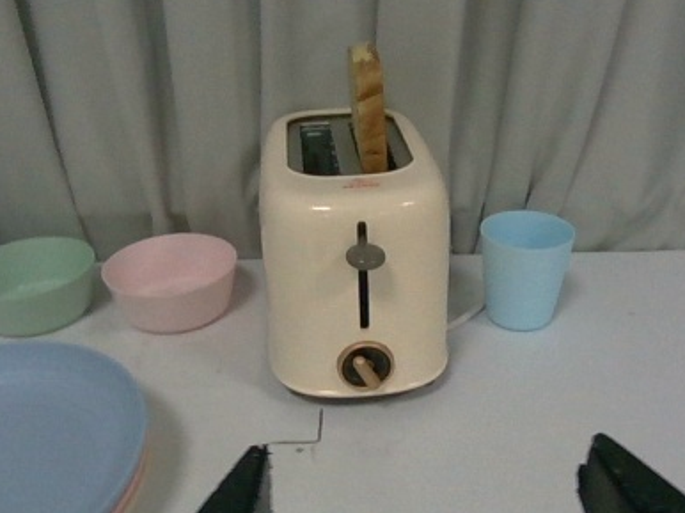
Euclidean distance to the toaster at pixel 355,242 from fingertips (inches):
13.9
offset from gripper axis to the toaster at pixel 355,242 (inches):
0.1 right; 4.9 down
